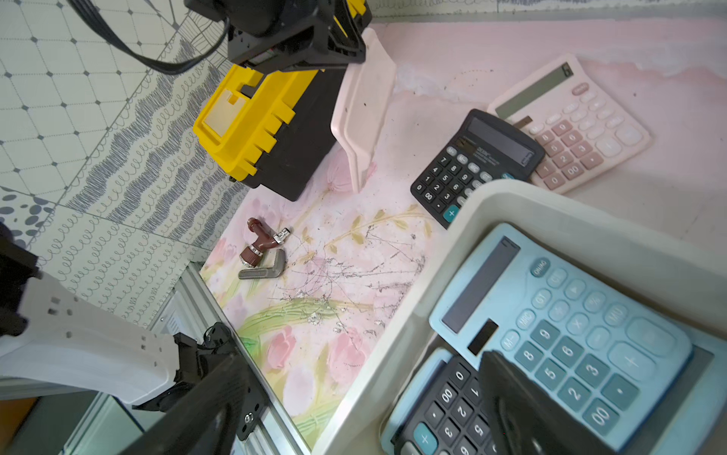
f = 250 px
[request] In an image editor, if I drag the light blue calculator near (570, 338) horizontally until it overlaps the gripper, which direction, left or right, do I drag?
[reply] Left.
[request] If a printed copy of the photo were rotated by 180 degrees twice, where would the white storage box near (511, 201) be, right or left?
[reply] Right.
